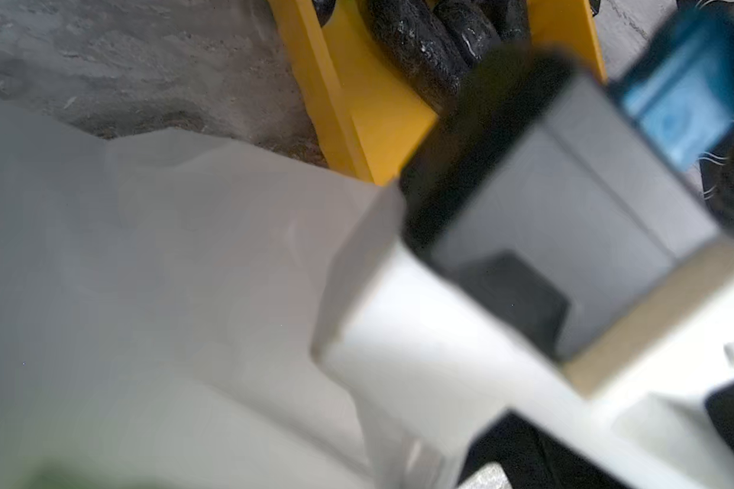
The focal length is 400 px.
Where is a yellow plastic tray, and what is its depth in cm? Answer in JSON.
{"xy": [327, 64], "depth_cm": 19.4}
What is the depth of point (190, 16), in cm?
22.5
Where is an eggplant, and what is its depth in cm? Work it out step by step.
Location: (414, 39)
Endpoints: (391, 59), (441, 23)
Size in pixels = sqrt((441 - 391)^2 + (59 - 23)^2) = 62 px
Actual size ≈ 4.1 cm
Distance = focal length * actual size / size in pixels = 400 * 4.1 / 62 = 26.5 cm
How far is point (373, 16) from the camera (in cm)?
26.7
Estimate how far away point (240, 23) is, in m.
0.240
